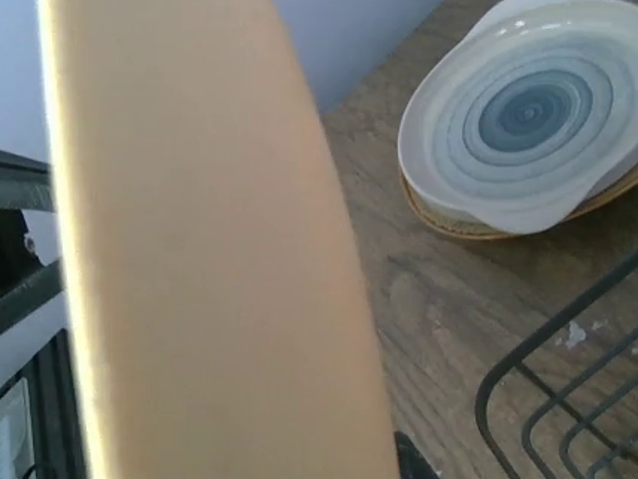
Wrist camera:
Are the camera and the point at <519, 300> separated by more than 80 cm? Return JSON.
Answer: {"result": false}
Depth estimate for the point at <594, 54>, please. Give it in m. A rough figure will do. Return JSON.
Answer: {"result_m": 0.40}
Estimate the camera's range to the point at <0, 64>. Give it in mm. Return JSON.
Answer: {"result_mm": 506}
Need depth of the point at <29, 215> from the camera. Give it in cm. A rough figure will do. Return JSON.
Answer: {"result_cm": 58}
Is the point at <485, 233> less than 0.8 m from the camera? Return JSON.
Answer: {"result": true}
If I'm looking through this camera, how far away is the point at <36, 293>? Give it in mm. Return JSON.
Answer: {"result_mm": 192}
